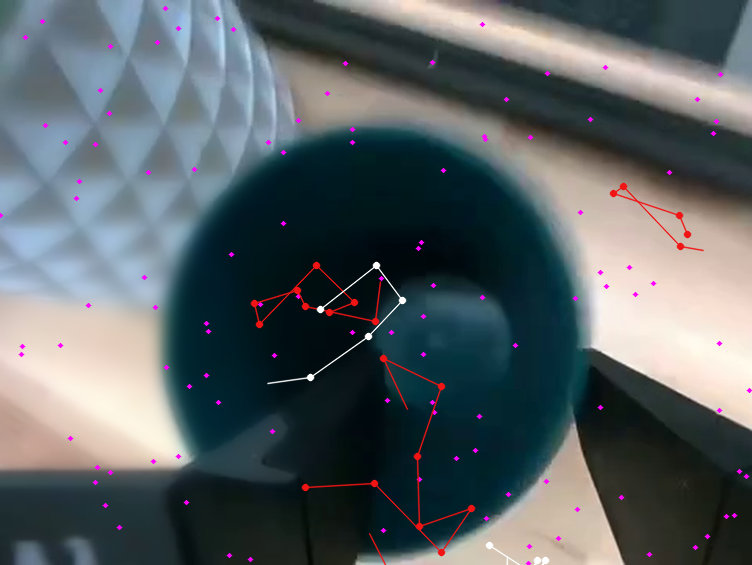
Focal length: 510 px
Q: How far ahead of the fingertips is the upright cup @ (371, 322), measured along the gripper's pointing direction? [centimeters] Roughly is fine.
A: ~5 centimeters
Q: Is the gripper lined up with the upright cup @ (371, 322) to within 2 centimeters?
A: No
